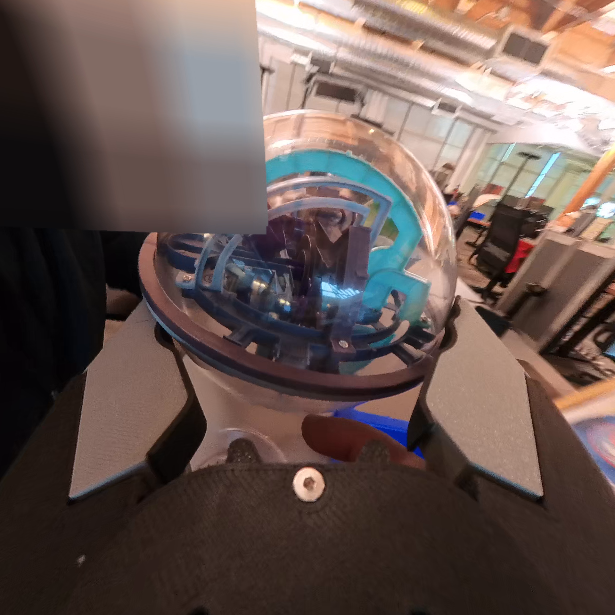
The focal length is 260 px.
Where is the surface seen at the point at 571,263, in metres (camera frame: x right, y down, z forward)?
(0.711, -0.118, 0.696)

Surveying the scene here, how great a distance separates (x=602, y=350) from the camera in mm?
1744

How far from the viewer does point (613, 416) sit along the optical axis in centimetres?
27.6

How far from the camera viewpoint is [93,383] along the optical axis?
75 mm

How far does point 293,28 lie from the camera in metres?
4.760

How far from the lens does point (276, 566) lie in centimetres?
4.0

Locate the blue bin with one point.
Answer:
[376,419]

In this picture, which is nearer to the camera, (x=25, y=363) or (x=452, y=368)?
(x=452, y=368)

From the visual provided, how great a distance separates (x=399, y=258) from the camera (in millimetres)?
101

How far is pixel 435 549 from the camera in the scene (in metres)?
0.042

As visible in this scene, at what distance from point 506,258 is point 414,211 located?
2.967 m

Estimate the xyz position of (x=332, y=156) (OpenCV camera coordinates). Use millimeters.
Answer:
(10, -62, 106)

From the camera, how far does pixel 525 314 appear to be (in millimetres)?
796

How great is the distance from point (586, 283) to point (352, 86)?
1.447 meters

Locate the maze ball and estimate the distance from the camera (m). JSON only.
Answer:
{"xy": [332, 266], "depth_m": 0.096}

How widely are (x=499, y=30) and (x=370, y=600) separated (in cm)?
556.8

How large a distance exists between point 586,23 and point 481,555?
21.831ft

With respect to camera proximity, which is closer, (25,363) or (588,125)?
(25,363)

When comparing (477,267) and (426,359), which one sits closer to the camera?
(426,359)
